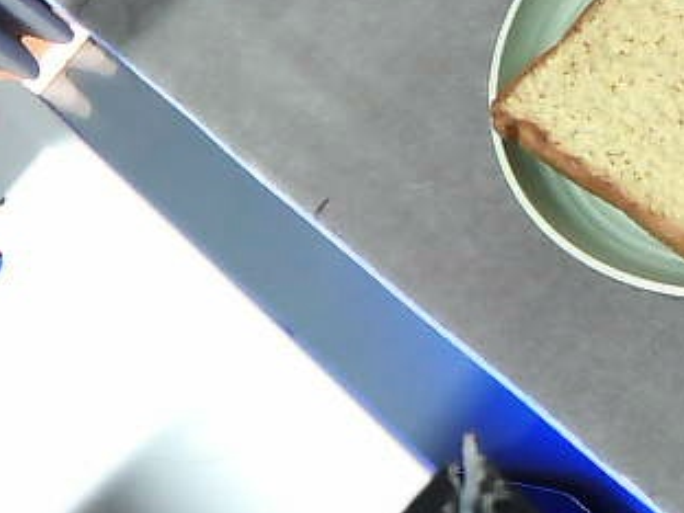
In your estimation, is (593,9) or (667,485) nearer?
(667,485)

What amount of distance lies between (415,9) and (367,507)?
0.765 ft

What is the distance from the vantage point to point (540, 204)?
376mm

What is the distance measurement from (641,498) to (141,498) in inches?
8.66

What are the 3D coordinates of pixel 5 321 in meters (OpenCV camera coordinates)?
(-0.166, 0.033, 0.520)

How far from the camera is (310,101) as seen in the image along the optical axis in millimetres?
483

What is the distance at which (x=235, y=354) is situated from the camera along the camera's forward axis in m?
0.449

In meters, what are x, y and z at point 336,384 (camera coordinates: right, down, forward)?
(-0.002, 0.054, 0.420)

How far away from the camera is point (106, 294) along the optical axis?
49.6 centimetres

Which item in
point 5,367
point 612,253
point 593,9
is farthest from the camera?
point 5,367

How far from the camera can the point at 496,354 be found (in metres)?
0.390

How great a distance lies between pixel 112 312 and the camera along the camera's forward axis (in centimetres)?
49.0

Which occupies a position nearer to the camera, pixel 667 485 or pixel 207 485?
pixel 667 485

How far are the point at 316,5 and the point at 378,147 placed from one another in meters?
0.094

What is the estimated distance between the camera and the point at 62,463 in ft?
1.546

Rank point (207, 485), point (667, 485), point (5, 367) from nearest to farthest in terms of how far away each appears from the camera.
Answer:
point (667, 485) < point (207, 485) < point (5, 367)

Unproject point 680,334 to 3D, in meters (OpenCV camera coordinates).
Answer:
(0.126, 0.029, 0.356)

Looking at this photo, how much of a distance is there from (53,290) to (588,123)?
11.13 inches

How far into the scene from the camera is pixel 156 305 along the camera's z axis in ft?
1.574

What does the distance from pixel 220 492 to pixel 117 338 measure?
99 mm

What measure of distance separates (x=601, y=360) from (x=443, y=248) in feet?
0.285

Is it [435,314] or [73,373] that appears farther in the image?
[73,373]

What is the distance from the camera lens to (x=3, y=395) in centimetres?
50.3
